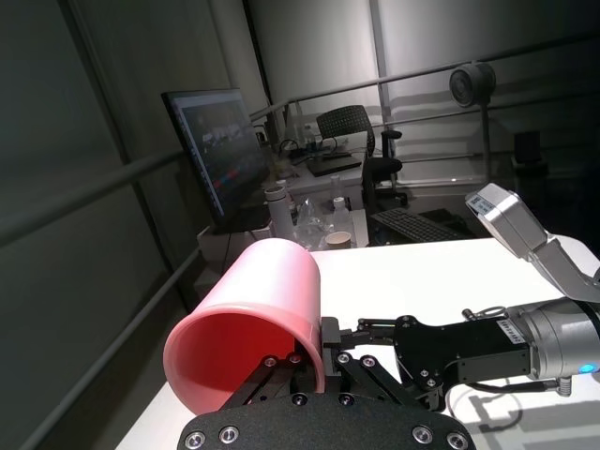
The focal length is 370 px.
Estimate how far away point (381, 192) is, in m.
3.169
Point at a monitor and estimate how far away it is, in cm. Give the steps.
Location: (211, 119)
Opposite edges: (199, 91), (245, 200)
Size in pixels = √((245 - 199)² + (200 - 91)²) = 118 px
True size ≈ 36.4 cm
Distance = focal length · true size / size in pixels = 370 · 36.4 / 118 = 114.1 cm
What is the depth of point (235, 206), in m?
1.131
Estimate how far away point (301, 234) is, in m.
1.174
